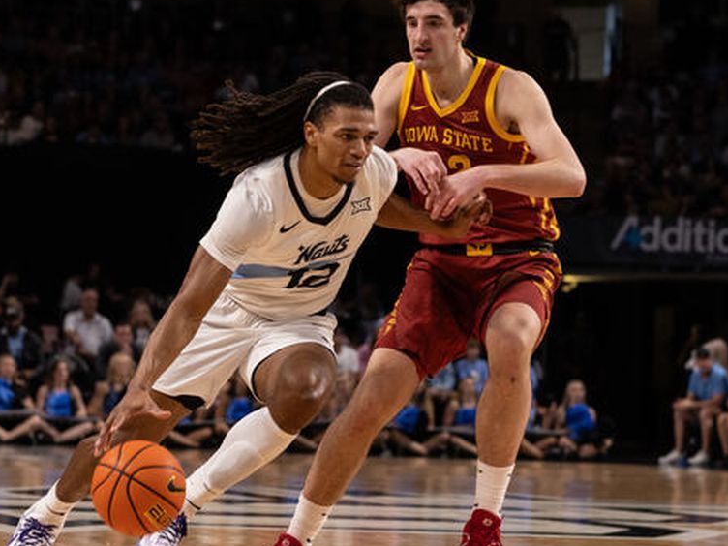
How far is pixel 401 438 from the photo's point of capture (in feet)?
60.2

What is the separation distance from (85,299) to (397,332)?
12.2 m

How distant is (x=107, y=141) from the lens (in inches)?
877

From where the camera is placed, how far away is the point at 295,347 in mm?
6120

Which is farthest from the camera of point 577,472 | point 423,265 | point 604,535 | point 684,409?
point 684,409

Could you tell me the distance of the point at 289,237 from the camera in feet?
19.6

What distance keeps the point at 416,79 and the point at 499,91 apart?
33 centimetres

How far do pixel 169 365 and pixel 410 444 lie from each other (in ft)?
42.3

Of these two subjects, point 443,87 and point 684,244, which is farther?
point 684,244

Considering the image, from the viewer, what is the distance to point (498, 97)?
653cm

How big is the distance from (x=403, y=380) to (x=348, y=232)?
23.7 inches

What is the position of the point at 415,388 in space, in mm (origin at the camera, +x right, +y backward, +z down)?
(192, -6584, 428)

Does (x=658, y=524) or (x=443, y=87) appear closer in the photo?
(x=443, y=87)

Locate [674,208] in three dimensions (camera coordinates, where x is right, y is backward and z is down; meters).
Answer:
(4.00, -22.94, -0.83)

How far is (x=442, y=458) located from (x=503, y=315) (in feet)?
39.1

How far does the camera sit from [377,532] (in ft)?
28.0

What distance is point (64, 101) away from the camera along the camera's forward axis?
22.8 m

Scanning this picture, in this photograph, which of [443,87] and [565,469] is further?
[565,469]

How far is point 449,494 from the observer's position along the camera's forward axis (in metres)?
12.0

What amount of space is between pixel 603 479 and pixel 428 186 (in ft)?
30.1

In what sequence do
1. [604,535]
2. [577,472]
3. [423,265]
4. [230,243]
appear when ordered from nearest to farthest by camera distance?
[230,243]
[423,265]
[604,535]
[577,472]

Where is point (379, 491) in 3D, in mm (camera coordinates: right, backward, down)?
(101, -11963, 1468)

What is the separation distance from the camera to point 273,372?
608cm
